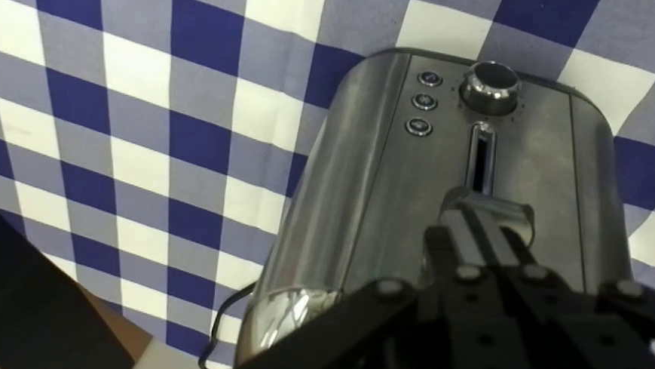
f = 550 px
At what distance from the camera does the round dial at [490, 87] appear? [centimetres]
Approximately 23.9 cm
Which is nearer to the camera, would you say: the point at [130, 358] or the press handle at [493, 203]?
The press handle at [493, 203]
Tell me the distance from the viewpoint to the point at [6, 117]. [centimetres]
Approximately 42.6 cm
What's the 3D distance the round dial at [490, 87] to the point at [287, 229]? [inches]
Approximately 4.2 in
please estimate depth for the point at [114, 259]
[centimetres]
Approximately 49.8 cm
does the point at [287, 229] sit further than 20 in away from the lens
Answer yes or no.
No
